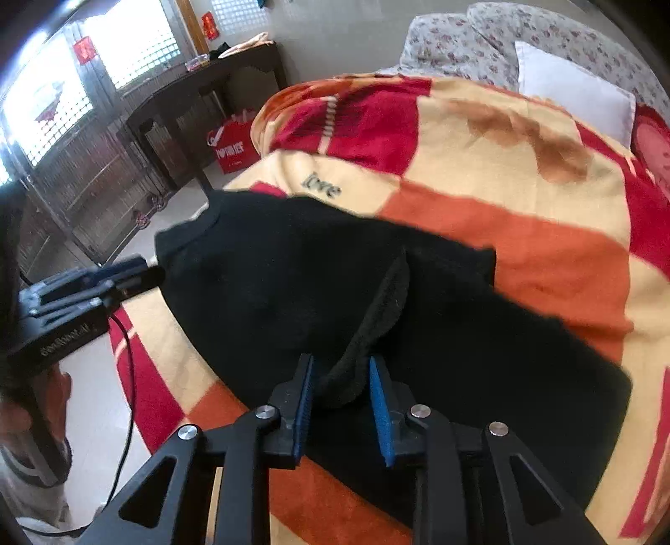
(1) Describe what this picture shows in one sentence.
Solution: A black gripper with blue-lined fingers reaches toward a piece of black clothing on a colorful patchwork blanket, with another gripper device at the left.
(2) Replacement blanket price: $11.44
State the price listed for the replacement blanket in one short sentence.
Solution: The replacement blanket is priced at $11.44.
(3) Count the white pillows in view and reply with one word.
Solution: One
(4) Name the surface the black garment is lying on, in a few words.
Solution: A red, orange and cream blanket
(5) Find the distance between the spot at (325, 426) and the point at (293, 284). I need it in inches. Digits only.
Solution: 3.6
